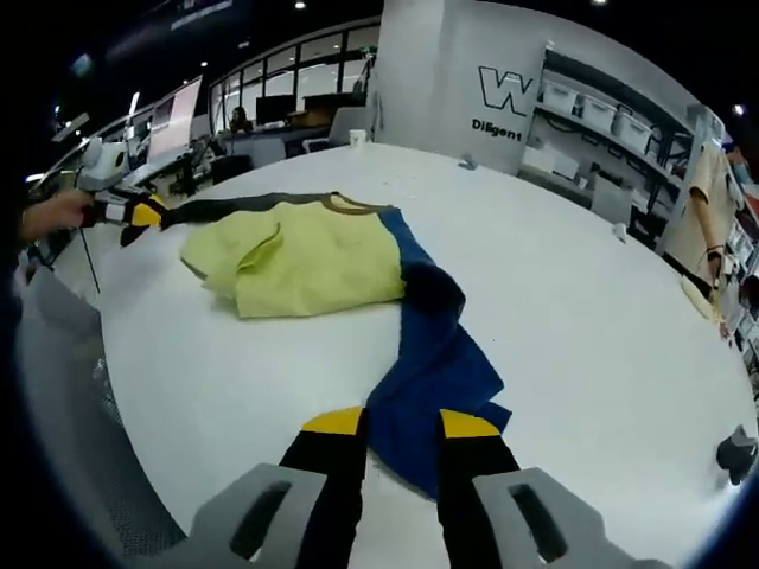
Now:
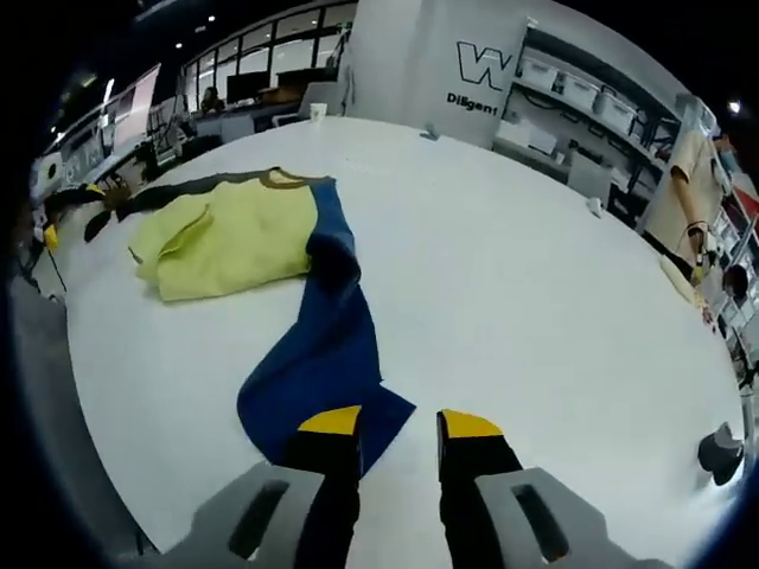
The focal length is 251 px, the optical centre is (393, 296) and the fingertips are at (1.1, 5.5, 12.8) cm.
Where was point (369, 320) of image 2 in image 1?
[476, 349]
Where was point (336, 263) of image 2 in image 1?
[436, 291]
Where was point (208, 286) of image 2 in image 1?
[293, 305]
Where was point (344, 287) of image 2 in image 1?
[449, 315]
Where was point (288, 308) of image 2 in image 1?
[390, 331]
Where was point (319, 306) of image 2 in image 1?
[423, 332]
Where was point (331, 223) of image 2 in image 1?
[411, 251]
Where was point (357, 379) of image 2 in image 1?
[472, 404]
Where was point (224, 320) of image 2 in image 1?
[321, 341]
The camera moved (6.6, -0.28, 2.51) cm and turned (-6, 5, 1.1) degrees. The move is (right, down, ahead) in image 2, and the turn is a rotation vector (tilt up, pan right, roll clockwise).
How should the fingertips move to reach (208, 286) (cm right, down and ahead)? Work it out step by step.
In image 1: (293, 305)
Lens distortion: too large to triangulate
Estimated depth ≈ 20.0 cm
Right of the camera ≈ -18.4 cm
Down from the camera ≈ -1.1 cm
From the fingertips = (right, down, depth) - fingertips = (-18.4, -1.1, 20.0) - (1.1, 5.5, 12.8) = (-19.5, -6.6, 7.2) cm
If I closed now, would that point be between the fingertips? no
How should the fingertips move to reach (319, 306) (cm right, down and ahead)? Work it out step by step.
In image 1: (423, 332)
Lens distortion: small
Corrected for the turn = (423, 332) rotated by (6, -5, -1.1) degrees = (401, 305)
Shift in x = 401 - 319 = 82 px
Pixels from centre = 401 - 393 = 8 px
Depth = (focal length * move right - pixels from centre * move ahead) / shift = (251 * 6.6 - 8 * 2.51) / 82 = (1656.6 - 20.08) / 82 = 1636.52 / 82 = 20.0 cm
Right of the camera ≈ -6.1 cm
Down from the camera ≈ 0.8 cm
From the fingertips = (right, down, depth) - fingertips = (-6.1, 0.8, 20.0) - (1.1, 5.5, 12.8) = (-7.2, -4.7, 7.2) cm
If I closed now, would that point be between the fingertips? no
